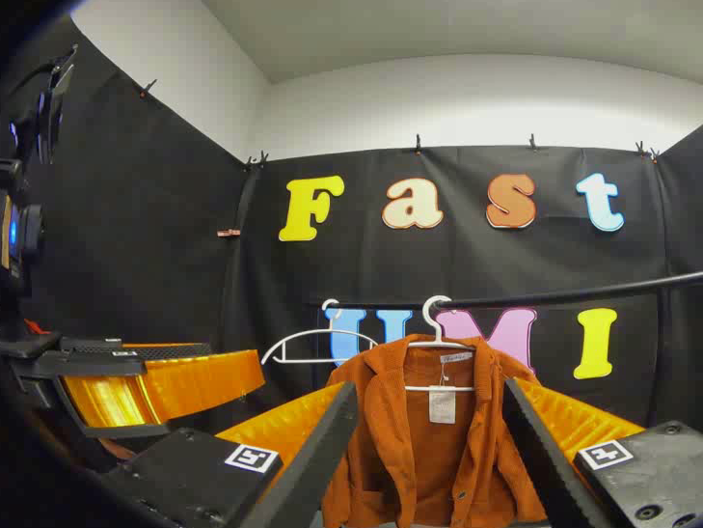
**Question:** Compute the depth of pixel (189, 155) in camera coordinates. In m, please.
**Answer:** approximately 1.21 meters

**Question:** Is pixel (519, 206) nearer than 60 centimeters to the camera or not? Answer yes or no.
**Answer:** no

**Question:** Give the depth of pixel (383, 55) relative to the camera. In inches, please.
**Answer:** approximately 78 inches

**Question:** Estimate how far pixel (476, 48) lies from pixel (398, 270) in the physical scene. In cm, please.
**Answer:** approximately 221 centimeters

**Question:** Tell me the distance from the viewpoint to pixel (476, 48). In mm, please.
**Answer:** approximately 1749 millimeters

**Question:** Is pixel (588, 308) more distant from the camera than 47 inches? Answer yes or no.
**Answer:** no

